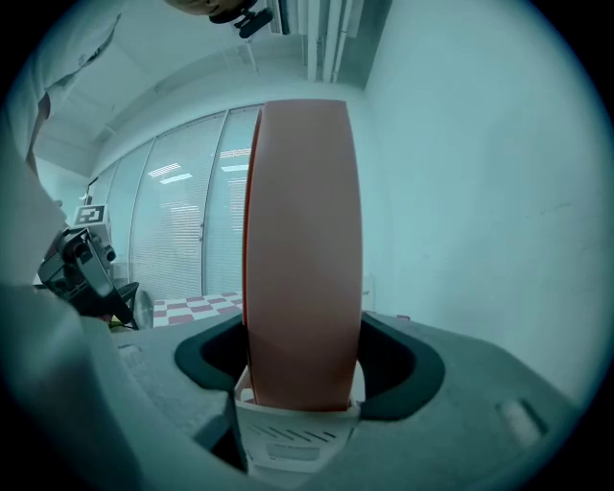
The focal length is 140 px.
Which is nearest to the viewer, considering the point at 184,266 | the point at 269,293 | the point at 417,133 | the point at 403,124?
the point at 269,293

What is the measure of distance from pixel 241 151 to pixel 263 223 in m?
1.28

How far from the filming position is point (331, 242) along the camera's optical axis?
69mm

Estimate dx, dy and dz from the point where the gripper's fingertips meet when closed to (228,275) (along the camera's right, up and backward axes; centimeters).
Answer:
(-52.1, -17.1, -81.8)

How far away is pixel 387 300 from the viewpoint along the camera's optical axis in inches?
34.39

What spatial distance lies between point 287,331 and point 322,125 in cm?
11.6

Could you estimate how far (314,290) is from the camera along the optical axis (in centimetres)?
6.7

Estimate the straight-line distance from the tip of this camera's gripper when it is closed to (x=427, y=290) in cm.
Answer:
77.7

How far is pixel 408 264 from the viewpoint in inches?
28.91

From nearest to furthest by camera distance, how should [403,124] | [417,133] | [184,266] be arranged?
[417,133], [403,124], [184,266]

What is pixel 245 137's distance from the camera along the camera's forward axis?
1009mm

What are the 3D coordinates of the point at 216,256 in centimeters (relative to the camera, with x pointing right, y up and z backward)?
(-63.1, -9.4, -93.7)

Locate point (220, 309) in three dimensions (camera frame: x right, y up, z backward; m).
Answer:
(-0.320, -0.248, -0.474)

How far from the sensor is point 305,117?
2.88 inches

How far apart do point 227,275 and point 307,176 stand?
3.418ft

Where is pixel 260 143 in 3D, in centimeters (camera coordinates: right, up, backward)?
(-2.5, 5.6, -7.1)

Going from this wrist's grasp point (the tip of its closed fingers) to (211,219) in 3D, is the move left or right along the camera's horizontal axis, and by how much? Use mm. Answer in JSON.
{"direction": "left", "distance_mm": 683}

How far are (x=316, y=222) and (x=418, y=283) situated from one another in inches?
33.27

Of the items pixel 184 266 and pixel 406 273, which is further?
pixel 184 266

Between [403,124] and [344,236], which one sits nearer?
[344,236]

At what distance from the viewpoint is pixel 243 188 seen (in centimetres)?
97.0

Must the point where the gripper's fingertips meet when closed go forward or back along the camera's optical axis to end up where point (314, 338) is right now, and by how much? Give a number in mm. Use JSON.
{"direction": "back", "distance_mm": 42}

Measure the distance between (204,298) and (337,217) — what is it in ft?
2.45

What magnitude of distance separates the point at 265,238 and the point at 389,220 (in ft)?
3.44

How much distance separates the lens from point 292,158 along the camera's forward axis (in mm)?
71

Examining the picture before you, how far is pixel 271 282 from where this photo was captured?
0.219 feet

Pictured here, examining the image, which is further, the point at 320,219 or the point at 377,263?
the point at 377,263
